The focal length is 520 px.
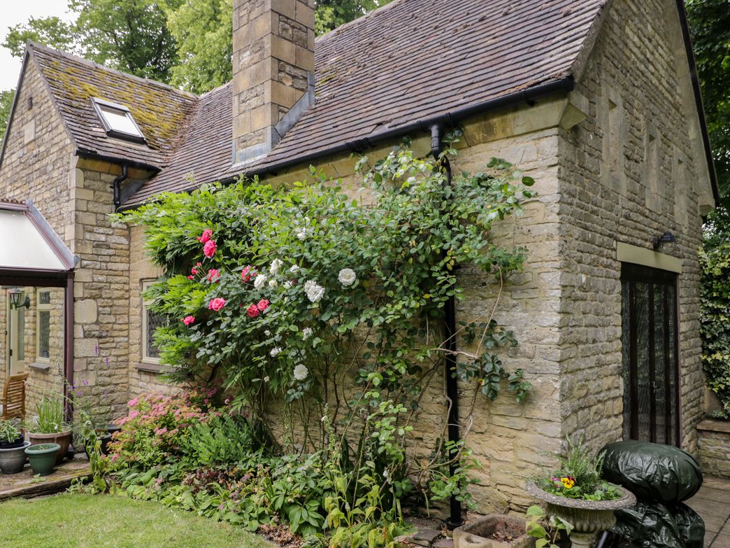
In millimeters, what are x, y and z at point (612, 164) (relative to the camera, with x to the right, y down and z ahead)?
(2638, -1166, 6074)

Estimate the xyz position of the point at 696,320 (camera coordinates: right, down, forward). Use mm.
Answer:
(4934, 729, 8516)

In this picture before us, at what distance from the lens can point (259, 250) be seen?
5.89 meters

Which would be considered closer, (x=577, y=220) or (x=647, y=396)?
(x=577, y=220)

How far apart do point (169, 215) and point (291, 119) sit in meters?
2.49

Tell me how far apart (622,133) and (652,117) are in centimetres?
144

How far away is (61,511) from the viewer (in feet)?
17.6

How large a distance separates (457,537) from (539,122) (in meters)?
3.64

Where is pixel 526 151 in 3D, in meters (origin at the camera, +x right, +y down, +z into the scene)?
(1.45, -1.11, 5.07)

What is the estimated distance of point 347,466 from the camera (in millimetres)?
5353

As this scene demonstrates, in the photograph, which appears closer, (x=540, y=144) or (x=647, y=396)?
(x=540, y=144)

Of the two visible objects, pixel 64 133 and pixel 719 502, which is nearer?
pixel 719 502

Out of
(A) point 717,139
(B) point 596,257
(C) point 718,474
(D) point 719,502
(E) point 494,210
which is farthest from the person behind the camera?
(A) point 717,139

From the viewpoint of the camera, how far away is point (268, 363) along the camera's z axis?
5.97m

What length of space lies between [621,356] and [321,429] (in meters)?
3.40

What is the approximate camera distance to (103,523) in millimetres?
5015

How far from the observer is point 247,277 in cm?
605

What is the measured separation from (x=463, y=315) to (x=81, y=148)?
685 centimetres

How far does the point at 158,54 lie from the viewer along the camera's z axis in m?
21.5

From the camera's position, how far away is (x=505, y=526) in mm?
4535

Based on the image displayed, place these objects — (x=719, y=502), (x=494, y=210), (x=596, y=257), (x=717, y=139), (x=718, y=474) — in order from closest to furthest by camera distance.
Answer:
1. (x=494, y=210)
2. (x=596, y=257)
3. (x=719, y=502)
4. (x=718, y=474)
5. (x=717, y=139)

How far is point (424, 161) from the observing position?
519 centimetres

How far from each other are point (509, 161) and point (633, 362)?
3.05m
